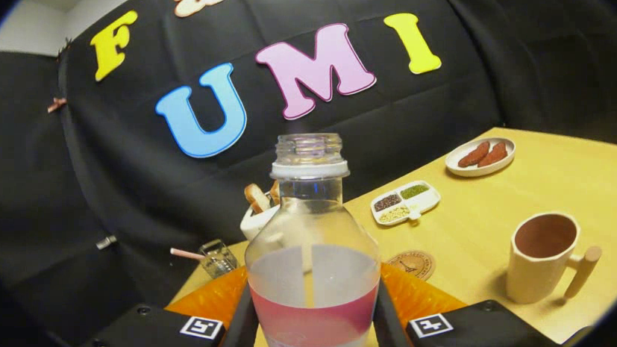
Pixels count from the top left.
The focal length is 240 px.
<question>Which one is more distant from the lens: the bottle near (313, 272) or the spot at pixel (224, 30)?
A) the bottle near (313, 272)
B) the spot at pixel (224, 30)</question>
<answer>B</answer>
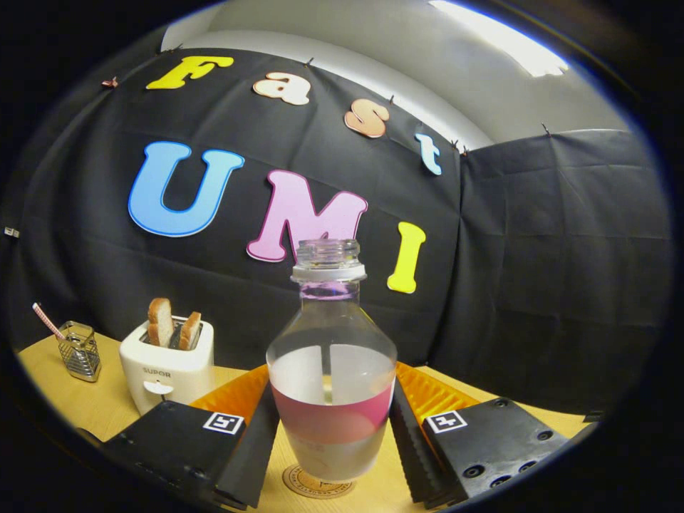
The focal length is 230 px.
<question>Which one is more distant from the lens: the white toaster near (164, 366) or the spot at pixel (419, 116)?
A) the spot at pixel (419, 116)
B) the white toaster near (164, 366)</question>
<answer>A</answer>
